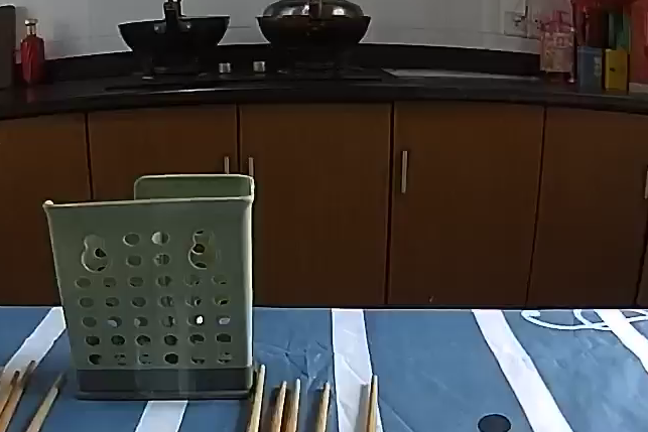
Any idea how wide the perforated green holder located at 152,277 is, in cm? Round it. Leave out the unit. 13
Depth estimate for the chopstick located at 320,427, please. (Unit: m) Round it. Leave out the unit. 0.39
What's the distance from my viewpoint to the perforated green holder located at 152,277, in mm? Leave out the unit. 390
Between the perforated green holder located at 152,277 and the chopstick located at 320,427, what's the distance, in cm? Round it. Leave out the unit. 14
